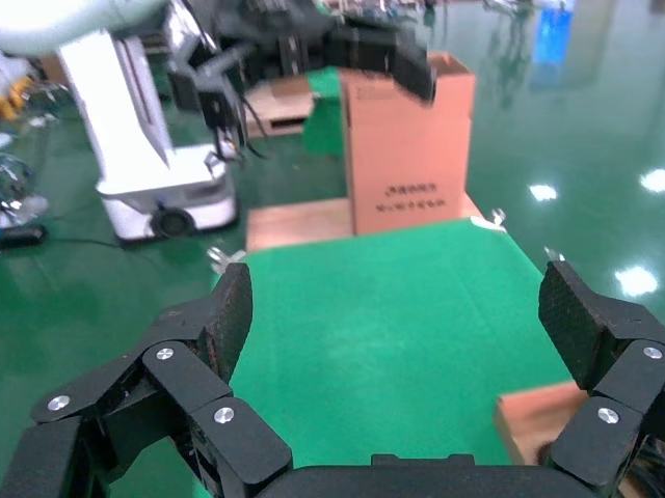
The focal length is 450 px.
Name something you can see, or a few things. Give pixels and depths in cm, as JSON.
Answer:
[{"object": "tall brown carton", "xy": [405, 145], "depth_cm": 137.6}, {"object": "box", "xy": [534, 416], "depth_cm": 57.8}]

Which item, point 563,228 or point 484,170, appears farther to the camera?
point 484,170

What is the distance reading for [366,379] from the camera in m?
0.655

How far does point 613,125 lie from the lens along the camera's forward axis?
2556 mm

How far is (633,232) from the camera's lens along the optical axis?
5.805 feet

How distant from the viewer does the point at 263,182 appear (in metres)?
2.445

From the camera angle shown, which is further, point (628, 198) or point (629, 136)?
point (629, 136)

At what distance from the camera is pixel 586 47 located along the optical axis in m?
3.730

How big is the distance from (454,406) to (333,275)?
34.1cm

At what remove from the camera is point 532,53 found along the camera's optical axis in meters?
3.718

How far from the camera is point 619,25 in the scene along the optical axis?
4.184m

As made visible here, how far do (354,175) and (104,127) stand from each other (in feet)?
3.787

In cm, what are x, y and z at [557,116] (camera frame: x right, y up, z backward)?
(139.6, 82.2, -270.3)

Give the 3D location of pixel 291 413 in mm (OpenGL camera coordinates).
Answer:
(-55, -225, -621)

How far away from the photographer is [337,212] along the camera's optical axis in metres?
2.111

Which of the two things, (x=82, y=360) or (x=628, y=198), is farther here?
(x=628, y=198)

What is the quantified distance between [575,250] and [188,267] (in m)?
1.598

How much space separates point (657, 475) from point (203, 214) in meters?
1.937
